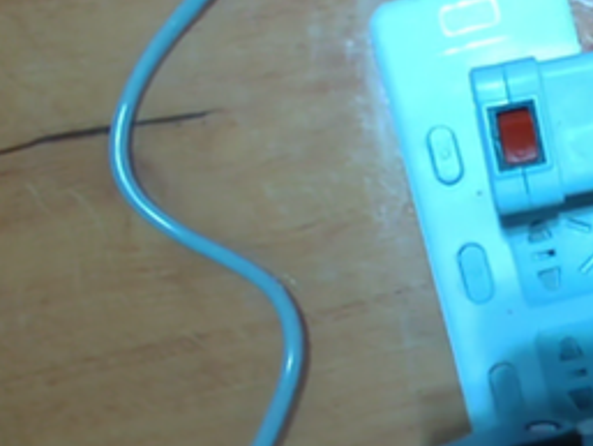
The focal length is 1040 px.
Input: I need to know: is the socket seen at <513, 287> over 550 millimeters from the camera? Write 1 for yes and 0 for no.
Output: 0
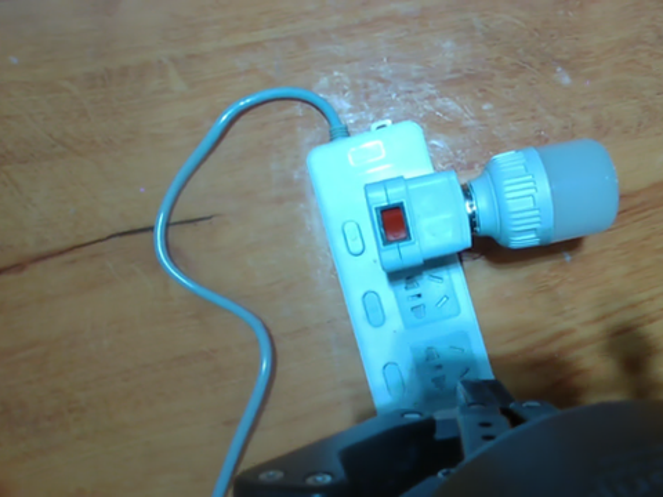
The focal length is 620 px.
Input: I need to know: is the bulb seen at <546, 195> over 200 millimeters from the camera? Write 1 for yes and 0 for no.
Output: 1
